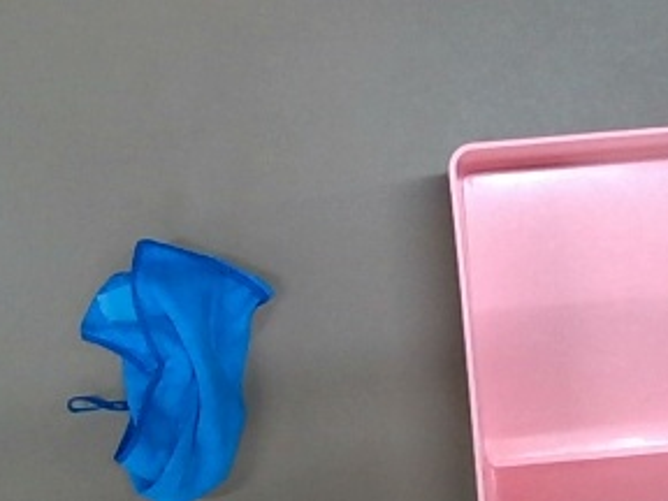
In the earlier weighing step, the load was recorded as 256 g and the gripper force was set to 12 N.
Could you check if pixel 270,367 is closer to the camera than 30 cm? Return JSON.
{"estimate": false}

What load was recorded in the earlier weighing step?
The recorded load was 256 g.

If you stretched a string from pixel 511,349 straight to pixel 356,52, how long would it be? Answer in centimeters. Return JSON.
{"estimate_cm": 23.9}

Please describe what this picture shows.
The picture shows a crumpled blue cloth lying on a plain grey surface, with part of a pink tray at the right.

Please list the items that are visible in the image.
A blue cloth with a small loop and a pink tray are visible.

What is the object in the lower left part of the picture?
A crumpled blue cloth

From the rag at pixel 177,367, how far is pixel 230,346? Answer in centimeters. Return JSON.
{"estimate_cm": 4.0}

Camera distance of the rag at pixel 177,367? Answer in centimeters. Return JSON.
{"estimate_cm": 64.6}

